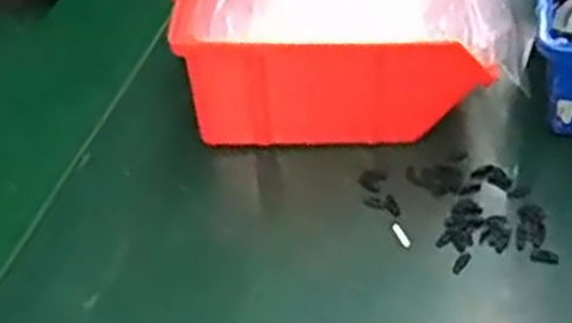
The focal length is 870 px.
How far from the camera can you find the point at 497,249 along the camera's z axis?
35.4 cm

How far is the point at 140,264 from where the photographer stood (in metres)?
0.359

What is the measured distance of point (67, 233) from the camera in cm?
36.8

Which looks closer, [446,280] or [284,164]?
[446,280]

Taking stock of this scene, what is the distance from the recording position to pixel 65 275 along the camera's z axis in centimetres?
35.4

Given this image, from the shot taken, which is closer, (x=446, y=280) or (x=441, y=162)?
(x=446, y=280)

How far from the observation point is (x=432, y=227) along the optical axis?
0.363 meters

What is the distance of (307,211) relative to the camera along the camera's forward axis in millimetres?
374

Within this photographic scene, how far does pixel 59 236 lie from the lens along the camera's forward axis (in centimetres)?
36.6

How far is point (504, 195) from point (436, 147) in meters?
0.038

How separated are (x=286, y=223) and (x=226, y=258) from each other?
0.030 m

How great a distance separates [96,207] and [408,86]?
142mm

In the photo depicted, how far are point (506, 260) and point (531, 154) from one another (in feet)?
0.174

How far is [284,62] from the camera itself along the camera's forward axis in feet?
1.151

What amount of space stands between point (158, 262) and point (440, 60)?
140 mm

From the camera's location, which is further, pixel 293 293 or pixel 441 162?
pixel 441 162

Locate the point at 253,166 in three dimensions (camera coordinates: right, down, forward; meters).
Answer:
(-0.014, 0.002, 0.394)

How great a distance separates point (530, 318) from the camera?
0.333 meters

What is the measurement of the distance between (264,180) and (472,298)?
105 mm

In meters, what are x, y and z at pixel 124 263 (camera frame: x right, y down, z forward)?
(-0.065, 0.041, 0.359)

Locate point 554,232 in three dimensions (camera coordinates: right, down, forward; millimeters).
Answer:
(110, 29, 357)
